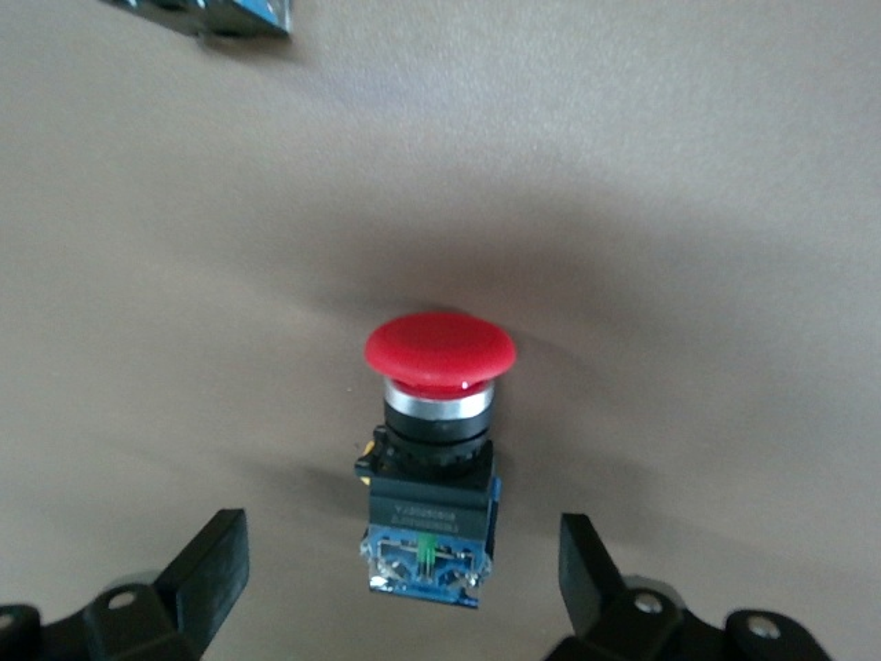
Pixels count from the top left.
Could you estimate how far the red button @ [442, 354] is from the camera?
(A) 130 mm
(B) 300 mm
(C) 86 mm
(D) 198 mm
A

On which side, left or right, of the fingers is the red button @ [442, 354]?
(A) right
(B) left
A

